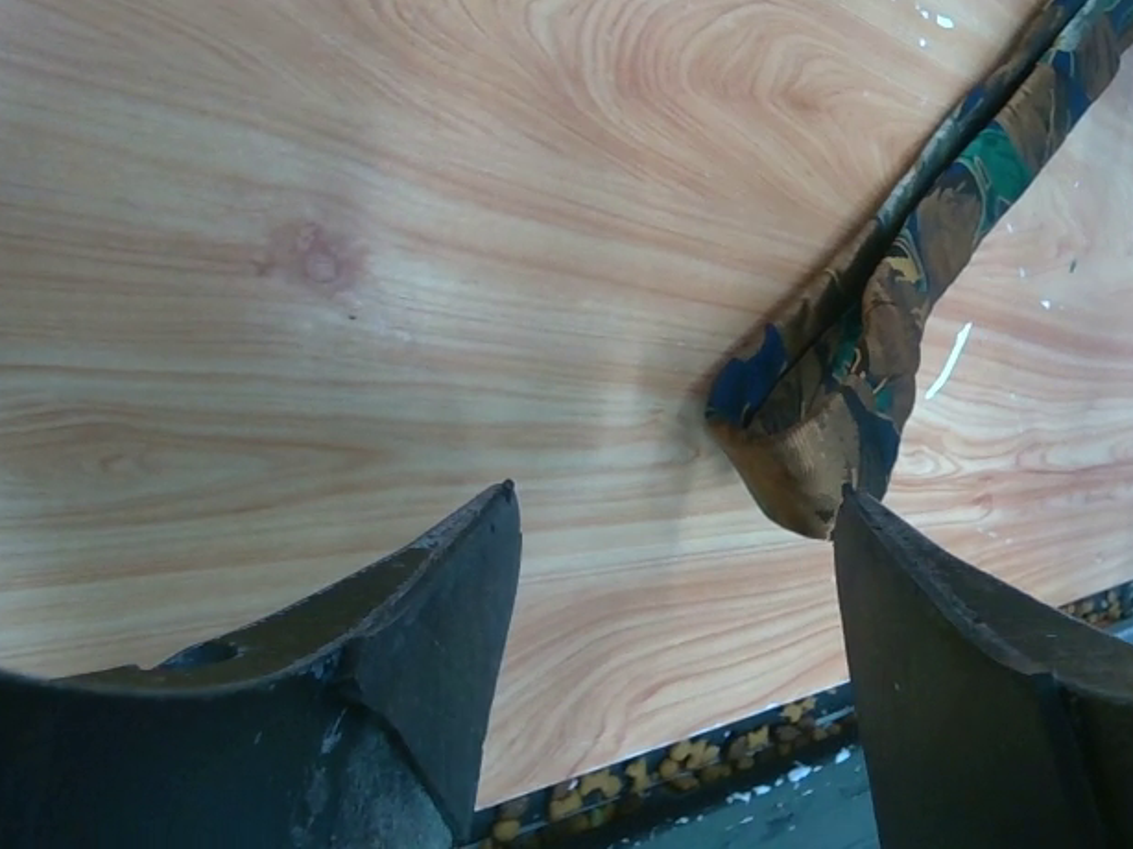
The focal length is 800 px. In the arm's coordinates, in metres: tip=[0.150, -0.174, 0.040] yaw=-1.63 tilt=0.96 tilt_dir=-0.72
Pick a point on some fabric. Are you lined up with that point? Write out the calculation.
Fabric: pixel (814, 397)
Spot straight below the gripper: (568, 468)
Gap right in the picture ≈ 0.049 m
Gap up in the picture ≈ 0.014 m
Picture right, in the arm's axes = (cos(yaw), sin(yaw)) = (cos(-1.63), sin(-1.63)) = (-0.059, -0.998)
Picture up, in the arm's axes = (-sin(yaw), cos(yaw)) = (0.998, -0.059)
Move = gap right × picture right + gap up × picture up = 0.049 × (-0.059, -0.998) + 0.014 × (0.998, -0.059) = (0.011, -0.050) m
New position = tip + move = (0.150, -0.174) + (0.011, -0.050) = (0.161, -0.224) m
Length of the move = √(0.011² + (-0.050)²) = 0.051 m
Lined up (within 0.02 m)? 0.051 ≥ 0.02, so no
